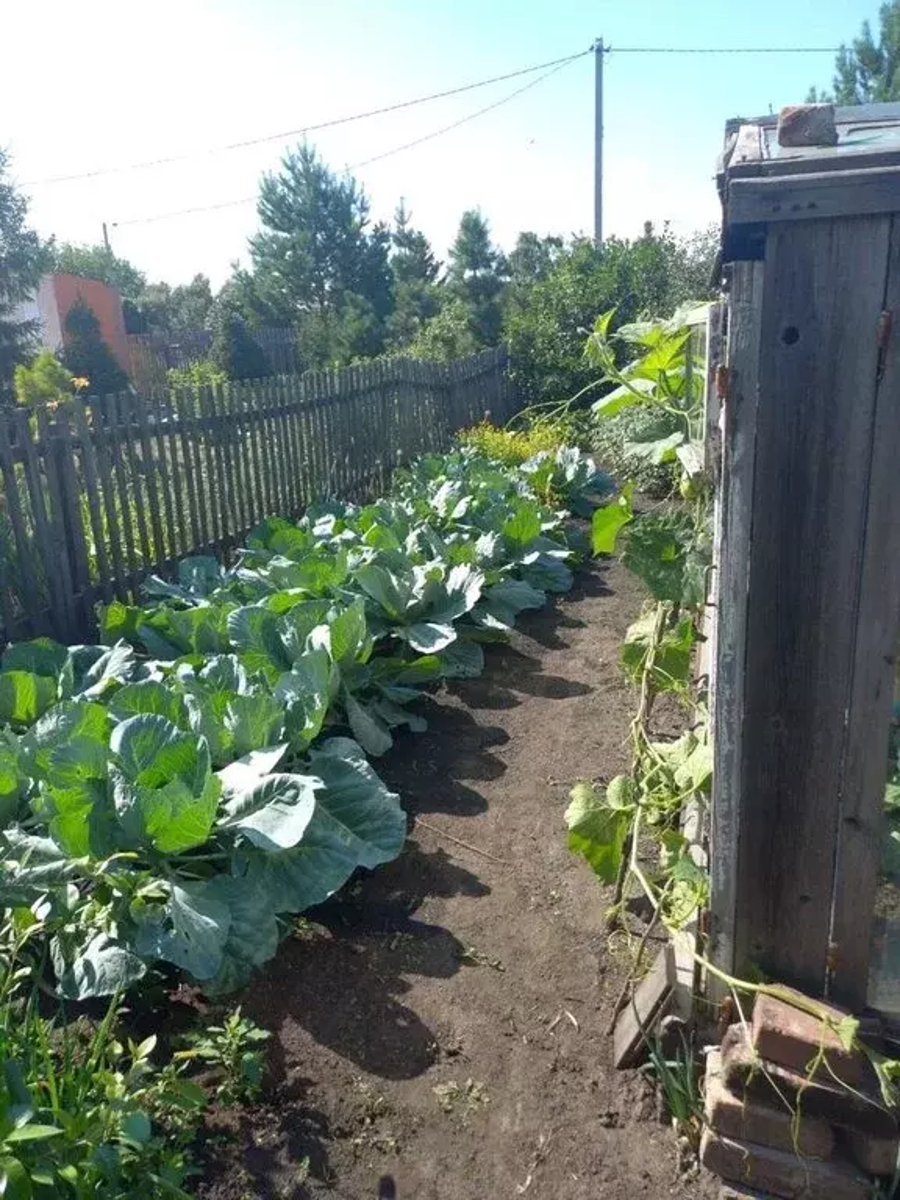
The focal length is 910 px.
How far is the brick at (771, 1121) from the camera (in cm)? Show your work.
Endpoints: (704, 1077), (830, 1160)
Actual span ~ 30.4 cm
Span in the image = sqrt((830 - 704)**2 + (1160 - 1077)**2) = 151 px
Distance = focal length * actual span / span in the image = 910 * 30.4 / 151 = 183.2 cm
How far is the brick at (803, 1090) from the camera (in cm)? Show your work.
Endpoints: (726, 1034), (899, 1131)
Actual span ~ 39.3 cm
Span in the image = sqrt((899 - 726)**2 + (1131 - 1034)**2) = 198 px
Distance = focal length * actual span / span in the image = 910 * 39.3 / 198 = 180.6 cm
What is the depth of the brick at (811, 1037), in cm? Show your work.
Endpoints: (751, 1020), (872, 1076)
Actual span ~ 25.7 cm
Span in the image = sqrt((872 - 751)**2 + (1076 - 1020)**2) = 133 px
Distance = focal length * actual span / span in the image = 910 * 25.7 / 133 = 175.8 cm
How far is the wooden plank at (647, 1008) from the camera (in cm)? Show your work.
Endpoints: (673, 954), (614, 1067)
Actual span ~ 31.0 cm
Span in the image = sqrt((673 - 614)**2 + (1067 - 954)**2) = 127 px
Distance = focal length * actual span / span in the image = 910 * 31.0 / 127 = 222.1 cm
